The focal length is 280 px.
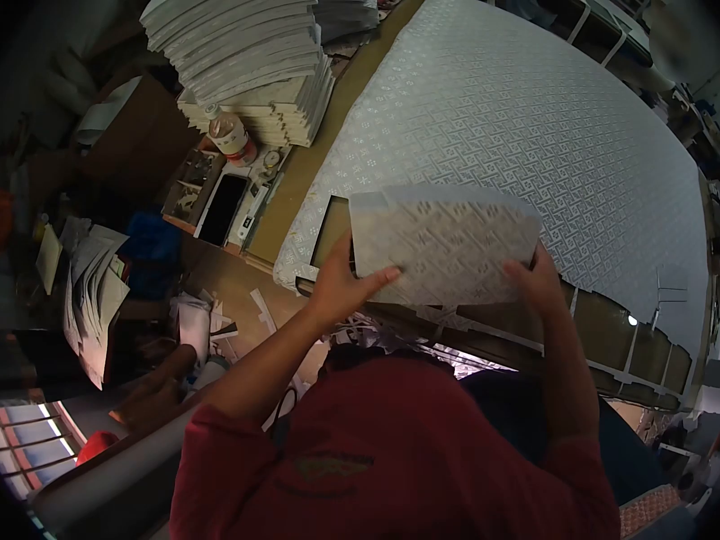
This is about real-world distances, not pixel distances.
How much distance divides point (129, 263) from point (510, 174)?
45.61 inches

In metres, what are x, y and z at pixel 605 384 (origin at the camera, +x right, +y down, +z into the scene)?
(0.598, 0.288, 0.429)

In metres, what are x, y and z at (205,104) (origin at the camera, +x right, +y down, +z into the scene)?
(-0.321, -0.333, 0.424)

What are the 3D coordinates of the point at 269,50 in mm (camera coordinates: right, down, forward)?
(-166, -386, 353)

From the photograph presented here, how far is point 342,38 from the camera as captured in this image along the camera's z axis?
1.959 ft

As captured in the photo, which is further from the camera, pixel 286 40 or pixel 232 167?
pixel 232 167

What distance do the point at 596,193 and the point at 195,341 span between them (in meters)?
1.83

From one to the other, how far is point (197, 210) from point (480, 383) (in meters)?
0.87

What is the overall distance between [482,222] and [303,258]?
12.44 inches

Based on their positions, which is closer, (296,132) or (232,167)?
(296,132)

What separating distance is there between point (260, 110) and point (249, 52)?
0.12 metres

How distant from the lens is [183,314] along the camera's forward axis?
1.33 metres

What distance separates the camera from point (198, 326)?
4.358ft

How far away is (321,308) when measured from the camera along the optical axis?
0.36m

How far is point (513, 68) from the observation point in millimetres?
544

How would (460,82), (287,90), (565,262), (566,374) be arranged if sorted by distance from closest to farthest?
1. (566,374)
2. (287,90)
3. (565,262)
4. (460,82)

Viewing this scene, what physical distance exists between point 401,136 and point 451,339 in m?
0.42

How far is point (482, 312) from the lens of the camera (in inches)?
19.49

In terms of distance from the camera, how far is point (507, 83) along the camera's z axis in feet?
1.75

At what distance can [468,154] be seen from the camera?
51.2cm

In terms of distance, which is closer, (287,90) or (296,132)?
(287,90)

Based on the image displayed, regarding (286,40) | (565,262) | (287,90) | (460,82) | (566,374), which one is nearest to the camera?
(566,374)

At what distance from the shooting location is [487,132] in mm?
516
